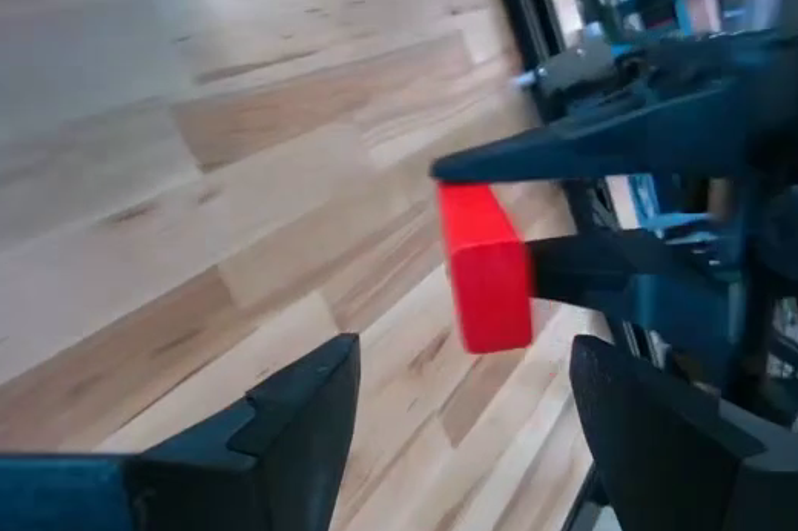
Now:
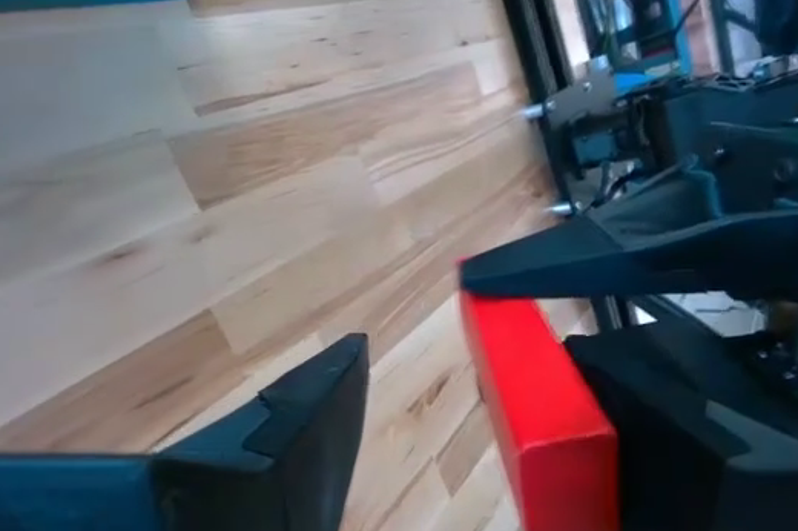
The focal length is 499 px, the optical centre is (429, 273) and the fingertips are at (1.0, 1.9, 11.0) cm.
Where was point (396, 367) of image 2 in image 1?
[395, 325]
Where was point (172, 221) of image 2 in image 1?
[176, 184]
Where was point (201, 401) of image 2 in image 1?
[212, 350]
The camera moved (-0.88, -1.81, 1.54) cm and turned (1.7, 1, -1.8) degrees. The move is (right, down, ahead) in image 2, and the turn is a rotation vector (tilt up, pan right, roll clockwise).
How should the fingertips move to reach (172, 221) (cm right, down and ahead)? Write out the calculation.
Same point in image 1: (176, 184)
Lens distortion: small
With the camera's turn undone = (176, 184) rotated by (-1.7, -1, 1.8) degrees = (169, 190)
Shift in y = 190 - 221 = -31 px
Pixels from centre = 190 - 273 = -83 px
Depth = (focal length * move down - pixels from centre * move ahead) / shift = (499 * (-1.81) - (-83) * 1.54) / (-31) = (-903.19 - (-127.82)) / (-31) = -775.37 / (-31) = 25.0 cm
Right of the camera = (x - centre x) * depth / focal length = (172 - 429) * 25.0 / 499 = -12.9 cm
Down from the camera = (y - centre y) * depth / focal length = (221 - 273) * 25.0 / 499 = -2.6 cm
Offset = (right, down, depth) - fingertips = (-12.9, -2.6, 25.0) - (1.0, 1.9, 11.0) = (-13.9, -4.5, 14.0) cm
Between the fingers? no
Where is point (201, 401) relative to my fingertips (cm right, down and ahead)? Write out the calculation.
Same point in image 1: (212, 350)
Lens distortion: small
With the camera's turn undone = (212, 350) rotated by (-1.7, -1, 1.8) degrees = (198, 359)
Shift in y = 359 - 401 = -42 px
Pixels from centre = 359 - 273 = 86 px
Depth = (focal length * move down - pixels from centre * move ahead) / shift = (499 * (-1.81) - 86 * 1.54) / (-42) = (-903.19 - 132.44) / (-42) = -1035.63 / (-42) = 24.7 cm
Right of the camera = (x - centre x) * depth / focal length = (201 - 429) * 24.7 / 499 = -11.3 cm
Down from the camera = (y - centre y) * depth / focal length = (401 - 273) * 24.7 / 499 = 6.3 cm
Offset = (right, down, depth) - fingertips = (-11.3, 6.3, 24.7) - (1.0, 1.9, 11.0) = (-12.3, 4.4, 13.7) cm
Between the fingers? no
